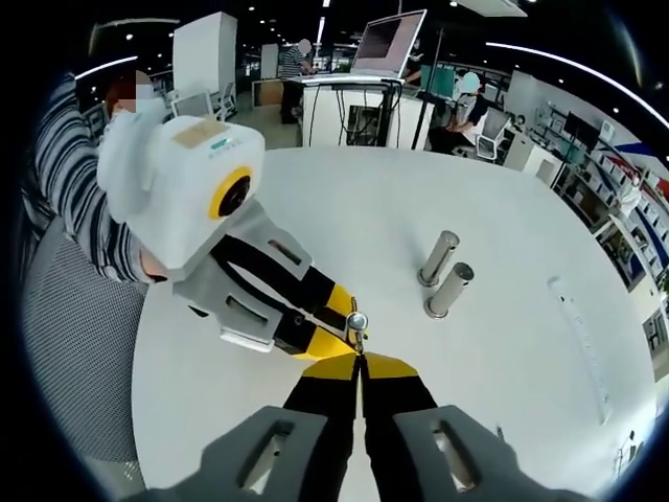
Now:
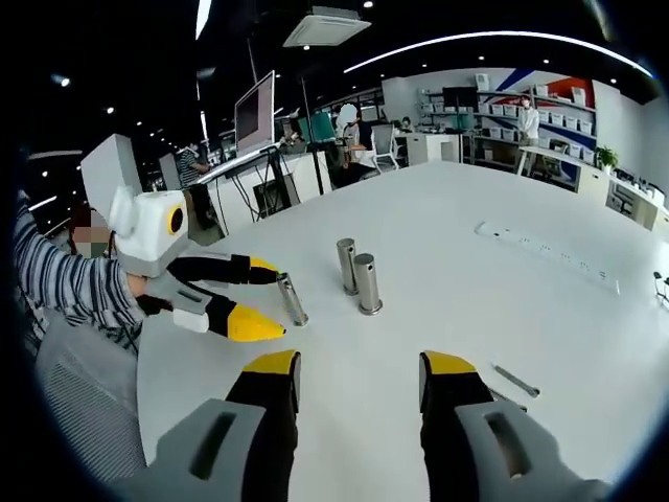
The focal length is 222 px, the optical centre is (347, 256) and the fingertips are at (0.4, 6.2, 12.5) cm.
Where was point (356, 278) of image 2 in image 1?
[441, 277]
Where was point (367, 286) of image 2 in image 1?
[449, 295]
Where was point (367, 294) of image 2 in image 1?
[443, 301]
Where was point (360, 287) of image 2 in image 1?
[440, 288]
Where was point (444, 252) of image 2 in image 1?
[517, 290]
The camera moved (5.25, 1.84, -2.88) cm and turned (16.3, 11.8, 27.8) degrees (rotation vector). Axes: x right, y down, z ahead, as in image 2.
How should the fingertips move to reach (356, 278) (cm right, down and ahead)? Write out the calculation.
In image 1: (441, 277)
Lens distortion: too large to triangulate
Depth ≈ 21.3 cm
Right of the camera = (x - centre x) * depth / focal length = (356 - 347) * 21.3 / 222 = 0.9 cm
Down from the camera = (y - centre y) * depth / focal length = (278 - 256) * 21.3 / 222 = 2.1 cm
From the fingertips = (right, down, depth) - fingertips = (0.9, 2.1, 21.3) - (0.4, 6.2, 12.5) = (0.5, -4.1, 8.8) cm
Between the fingers? no
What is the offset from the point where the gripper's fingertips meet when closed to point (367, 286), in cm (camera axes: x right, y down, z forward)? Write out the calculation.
In image 1: (449, 295)
Lens distortion: too large to triangulate
Depth ≈ 21.0 cm
Right of the camera = (x - centre x) * depth / focal length = (367 - 347) * 21.0 / 222 = 1.9 cm
Down from the camera = (y - centre y) * depth / focal length = (286 - 256) * 21.0 / 222 = 2.8 cm
From the fingertips = (right, down, depth) - fingertips = (1.9, 2.8, 21.0) - (0.4, 6.2, 12.5) = (1.5, -3.4, 8.5) cm
Between the fingers? no
